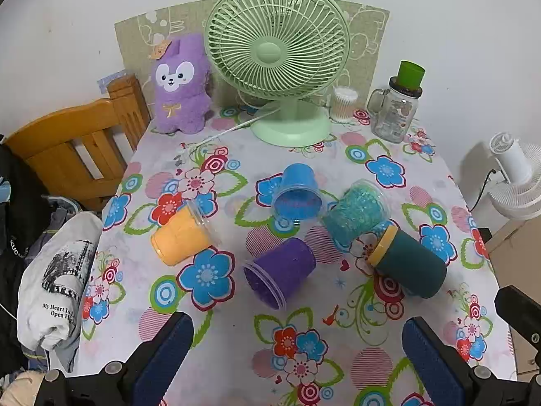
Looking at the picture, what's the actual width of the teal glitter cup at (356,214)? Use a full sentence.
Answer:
The physical width of the teal glitter cup at (356,214) comes out to 60 mm.
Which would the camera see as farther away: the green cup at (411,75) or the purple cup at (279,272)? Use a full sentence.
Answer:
Given the green cup at (411,75) and the purple cup at (279,272), the farther one from the lens is the green cup.
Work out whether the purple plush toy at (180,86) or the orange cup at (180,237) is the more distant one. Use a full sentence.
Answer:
Out of the purple plush toy at (180,86) and the orange cup at (180,237), the one further from the camera is the purple plush toy.
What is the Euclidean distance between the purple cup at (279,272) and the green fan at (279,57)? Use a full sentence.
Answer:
From the purple cup at (279,272) to the green fan at (279,57) it is 288 mm.
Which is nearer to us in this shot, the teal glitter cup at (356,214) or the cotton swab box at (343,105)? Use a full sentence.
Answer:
In this photo, of the teal glitter cup at (356,214) and the cotton swab box at (343,105), the one closer to the camera is the teal glitter cup.
